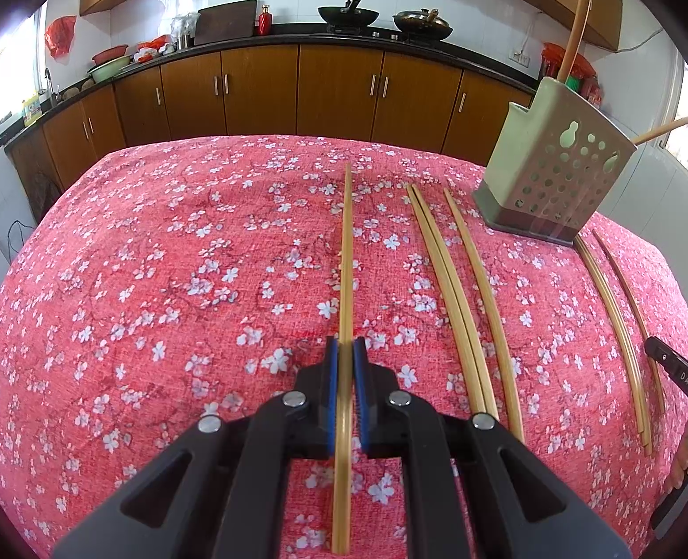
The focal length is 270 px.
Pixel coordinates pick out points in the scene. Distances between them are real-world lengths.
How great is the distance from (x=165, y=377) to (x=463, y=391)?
13.9 cm

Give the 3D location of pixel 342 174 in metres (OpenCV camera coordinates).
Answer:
(-0.001, -0.087, 0.215)

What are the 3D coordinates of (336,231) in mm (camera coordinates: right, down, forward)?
(-4, -30, 170)

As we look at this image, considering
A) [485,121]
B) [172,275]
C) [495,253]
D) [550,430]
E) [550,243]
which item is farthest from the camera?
[485,121]

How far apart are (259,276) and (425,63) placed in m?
1.219

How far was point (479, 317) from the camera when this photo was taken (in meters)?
0.140

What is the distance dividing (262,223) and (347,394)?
4.66 inches

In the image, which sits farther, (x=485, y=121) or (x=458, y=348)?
(x=485, y=121)

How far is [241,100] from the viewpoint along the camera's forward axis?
99.0 centimetres

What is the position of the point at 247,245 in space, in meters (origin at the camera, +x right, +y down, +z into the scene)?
(-0.057, -0.020, 0.154)

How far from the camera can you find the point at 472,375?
0.113m

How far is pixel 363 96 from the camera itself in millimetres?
994

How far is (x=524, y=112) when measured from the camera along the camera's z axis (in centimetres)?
13.5

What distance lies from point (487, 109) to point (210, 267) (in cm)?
136.9

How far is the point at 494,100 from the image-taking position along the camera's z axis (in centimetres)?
92.0

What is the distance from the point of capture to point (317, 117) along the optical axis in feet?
3.543

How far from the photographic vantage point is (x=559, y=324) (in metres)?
0.140

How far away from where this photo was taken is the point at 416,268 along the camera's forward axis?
15.7 centimetres

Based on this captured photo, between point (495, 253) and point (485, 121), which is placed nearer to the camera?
point (495, 253)

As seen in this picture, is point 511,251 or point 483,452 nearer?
point 483,452

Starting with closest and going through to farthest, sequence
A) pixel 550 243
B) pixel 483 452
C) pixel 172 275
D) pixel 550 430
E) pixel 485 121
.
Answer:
pixel 483 452
pixel 550 430
pixel 172 275
pixel 550 243
pixel 485 121

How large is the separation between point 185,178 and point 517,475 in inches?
10.82

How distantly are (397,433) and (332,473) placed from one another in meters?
0.042
